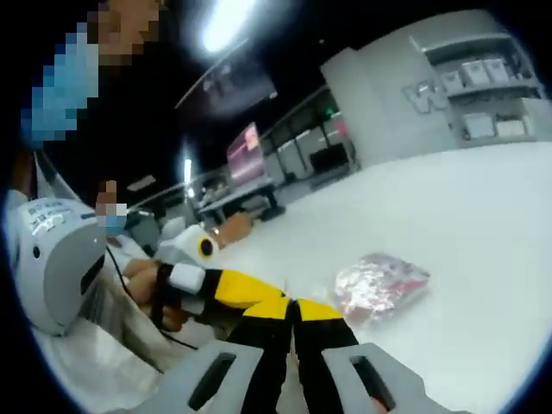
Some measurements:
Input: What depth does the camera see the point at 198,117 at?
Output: 2.5 ft
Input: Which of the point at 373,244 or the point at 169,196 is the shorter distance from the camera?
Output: the point at 373,244
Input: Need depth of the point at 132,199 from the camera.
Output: 11.4 ft
